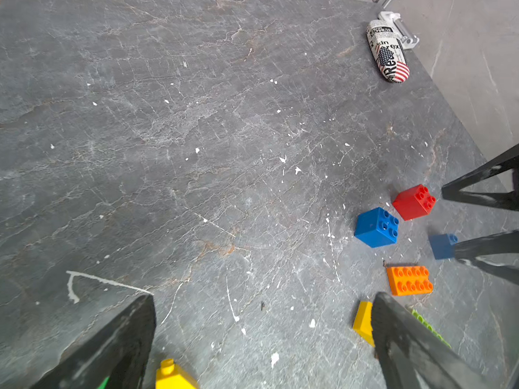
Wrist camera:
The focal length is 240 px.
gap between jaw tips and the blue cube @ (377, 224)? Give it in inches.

9.3

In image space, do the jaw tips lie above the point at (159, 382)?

yes

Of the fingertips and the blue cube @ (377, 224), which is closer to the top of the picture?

the blue cube @ (377, 224)

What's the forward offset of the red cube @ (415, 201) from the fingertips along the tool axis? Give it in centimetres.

21.9

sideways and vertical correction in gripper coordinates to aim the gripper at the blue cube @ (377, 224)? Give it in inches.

right: 5.5 and down: 3.5

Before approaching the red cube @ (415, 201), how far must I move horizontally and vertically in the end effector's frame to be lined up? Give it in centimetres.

right: 21.5 and down: 9.1

